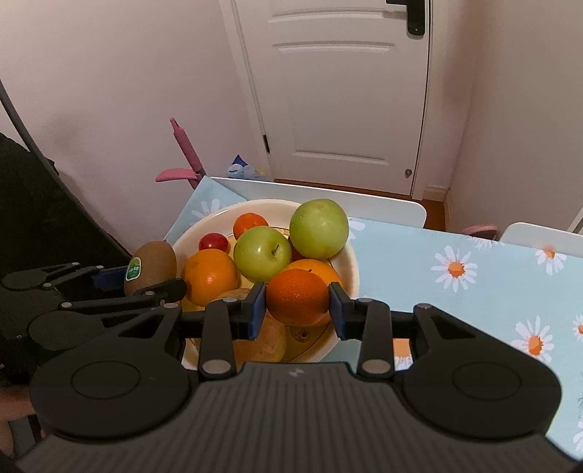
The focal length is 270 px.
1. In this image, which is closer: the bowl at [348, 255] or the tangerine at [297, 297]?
the tangerine
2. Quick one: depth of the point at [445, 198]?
~1.264 meters
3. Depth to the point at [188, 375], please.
~0.052 meters
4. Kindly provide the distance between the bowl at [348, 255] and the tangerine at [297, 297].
~0.132 meters
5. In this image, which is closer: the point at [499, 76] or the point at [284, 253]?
the point at [284, 253]
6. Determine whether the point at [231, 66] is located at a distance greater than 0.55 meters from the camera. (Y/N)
Y
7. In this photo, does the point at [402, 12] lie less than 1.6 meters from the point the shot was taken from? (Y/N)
Y
